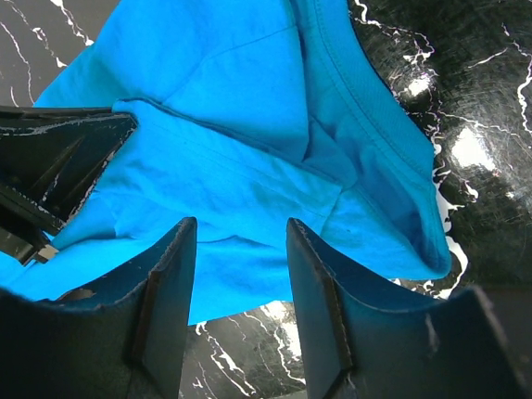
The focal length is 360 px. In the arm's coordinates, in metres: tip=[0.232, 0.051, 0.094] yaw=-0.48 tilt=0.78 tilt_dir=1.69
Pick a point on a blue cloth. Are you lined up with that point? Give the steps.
Blue cloth: at (262, 107)
Going straight down, the gripper lands at: (290, 194)
Offset right in the image ~ -0.023 m
Offset up in the image ~ 0.044 m
Image right, in the arm's axes = (cos(yaw), sin(yaw)) = (cos(-0.48), sin(-0.48)) = (0.887, -0.462)
Image up, in the arm's axes = (-sin(yaw), cos(yaw)) = (0.462, 0.887)
Move = offset right * image right + offset up * image up = -0.023 * (0.887, -0.462) + 0.044 * (0.462, 0.887) = (0.000, 0.050) m
Target = tip + move = (0.232, 0.051) + (0.000, 0.050) = (0.232, 0.101) m
Length of the move = sqrt(0.000**2 + 0.050**2) = 0.050 m
Lined up (within 0.02 m)? 0.050 >= 0.02, so no
